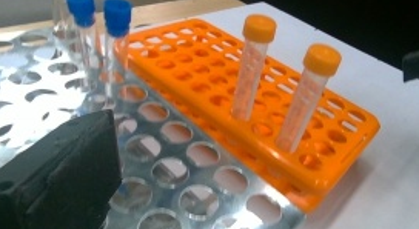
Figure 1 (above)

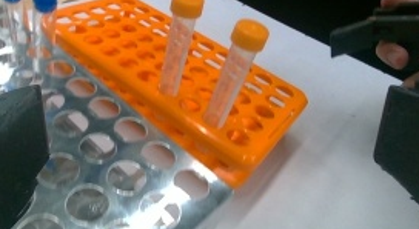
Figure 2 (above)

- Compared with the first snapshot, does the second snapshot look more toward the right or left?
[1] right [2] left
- 1
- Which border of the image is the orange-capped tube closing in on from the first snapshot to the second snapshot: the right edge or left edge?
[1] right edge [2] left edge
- 2
